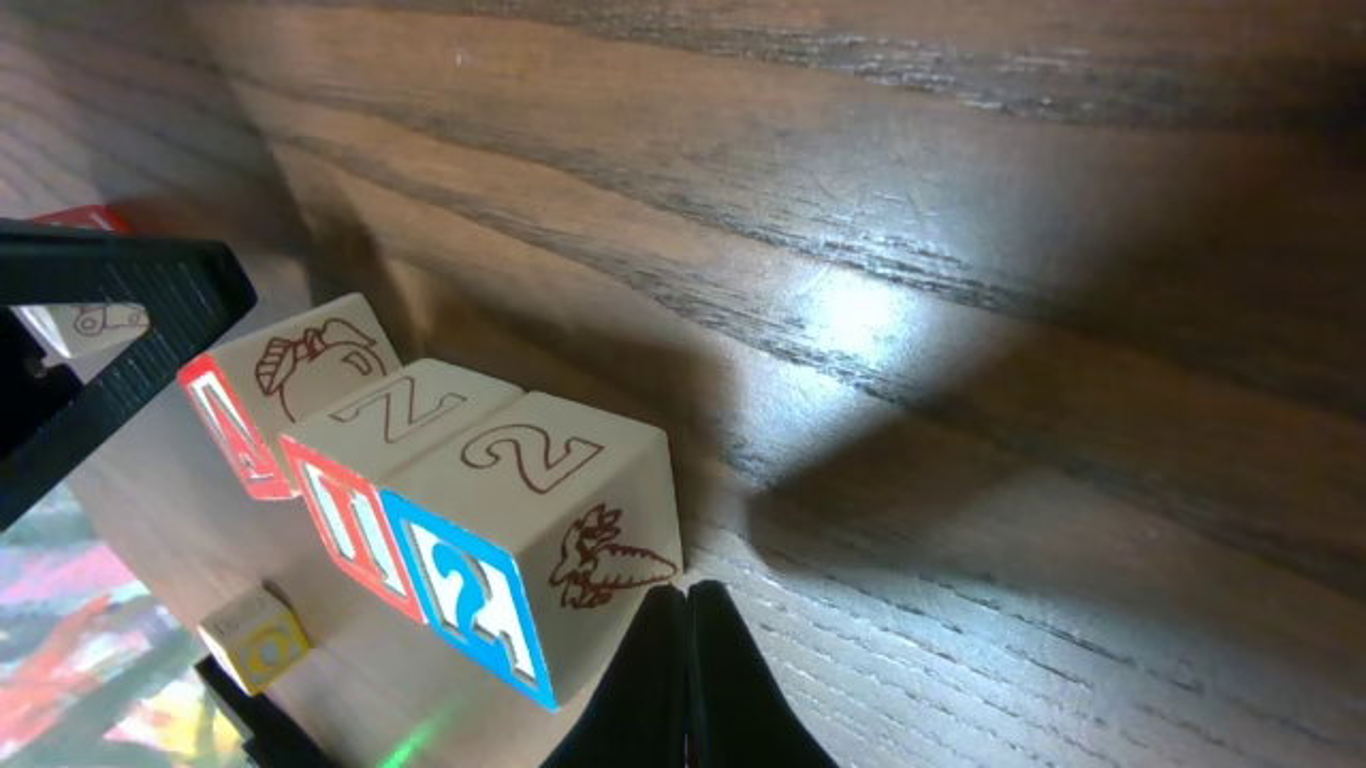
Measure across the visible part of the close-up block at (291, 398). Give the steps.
Physical span: about 3.7 cm
Endpoints: (218, 443), (386, 342)
Span in the image = sqrt((386 - 218)^2 + (443 - 342)^2) = 196 px
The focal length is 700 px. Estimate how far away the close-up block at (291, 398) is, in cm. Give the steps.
Distance = focal length * physical span / span in the image = 700 * 3.7 / 196 = 13.2 cm
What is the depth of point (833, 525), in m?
0.088
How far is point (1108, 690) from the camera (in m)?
0.074
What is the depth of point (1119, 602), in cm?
6.9
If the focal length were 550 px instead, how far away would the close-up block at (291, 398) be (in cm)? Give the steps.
Distance = focal length * physical span / span in the image = 550 * 3.7 / 196 = 10.4 cm
